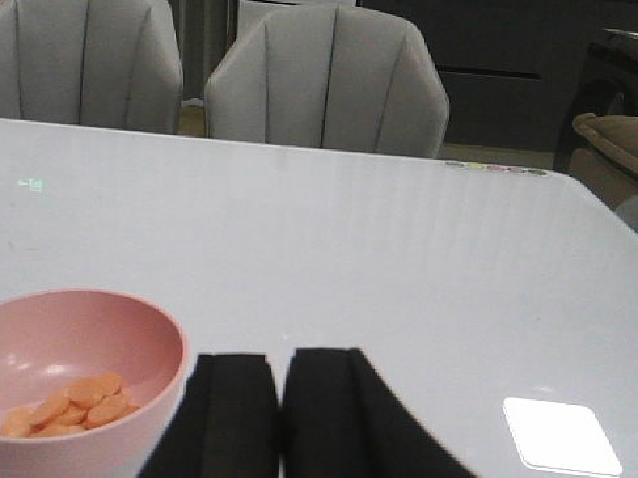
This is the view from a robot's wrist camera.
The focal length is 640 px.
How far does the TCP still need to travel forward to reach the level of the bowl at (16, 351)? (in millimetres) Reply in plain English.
The gripper's remaining advance to be level with the bowl at (16, 351) is 228 millimetres.
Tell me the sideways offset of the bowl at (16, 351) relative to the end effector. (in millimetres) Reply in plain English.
The side-to-side move that centers the gripper on the bowl at (16, 351) is 149 millimetres left.
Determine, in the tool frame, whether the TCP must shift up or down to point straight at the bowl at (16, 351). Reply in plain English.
To aim directly at the bowl at (16, 351), the end effector must shift, in its own frame, down.
